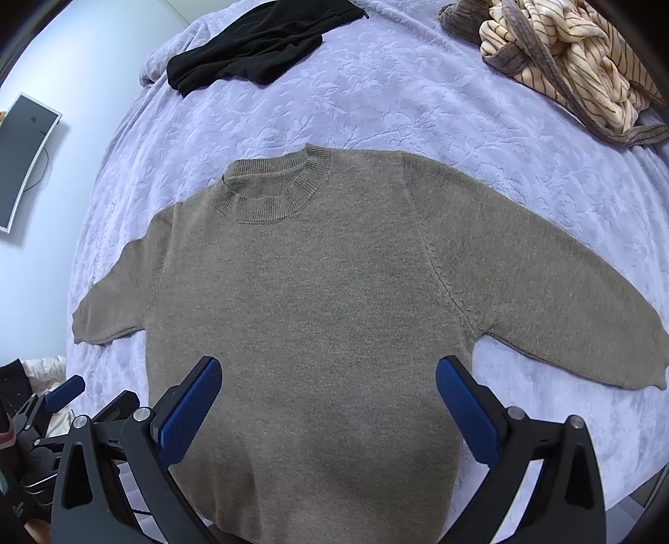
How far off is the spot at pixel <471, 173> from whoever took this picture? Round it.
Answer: 0.22 m.
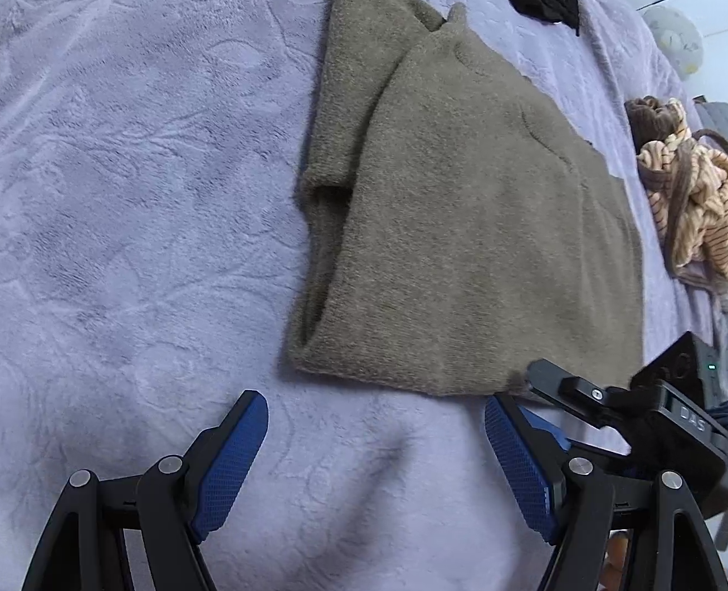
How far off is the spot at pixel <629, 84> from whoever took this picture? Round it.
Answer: 0.46 m.
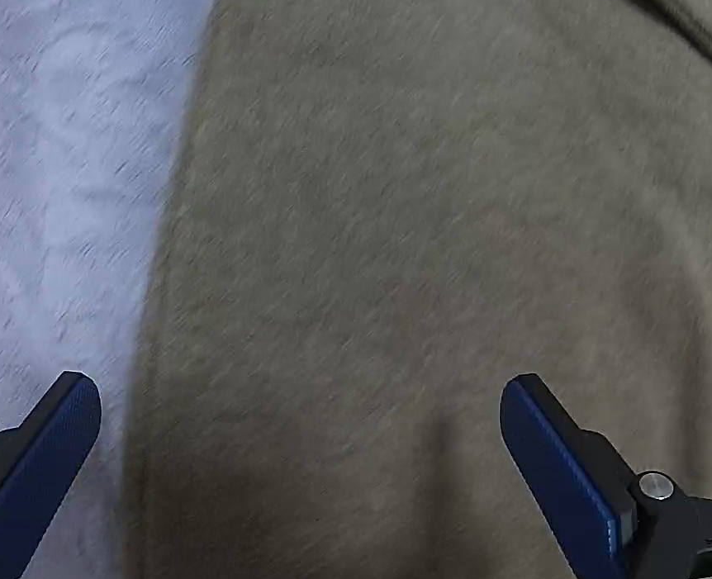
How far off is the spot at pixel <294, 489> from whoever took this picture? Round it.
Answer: 0.14 m.
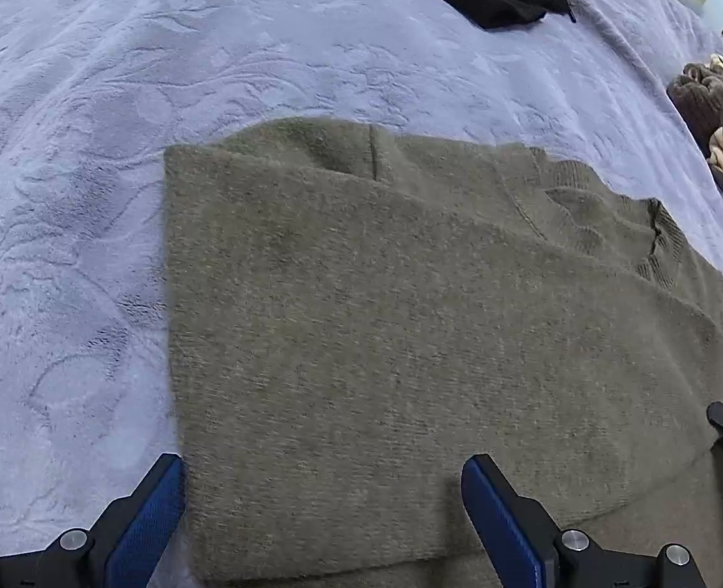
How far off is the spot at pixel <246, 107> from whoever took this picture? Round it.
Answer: 0.17 m.
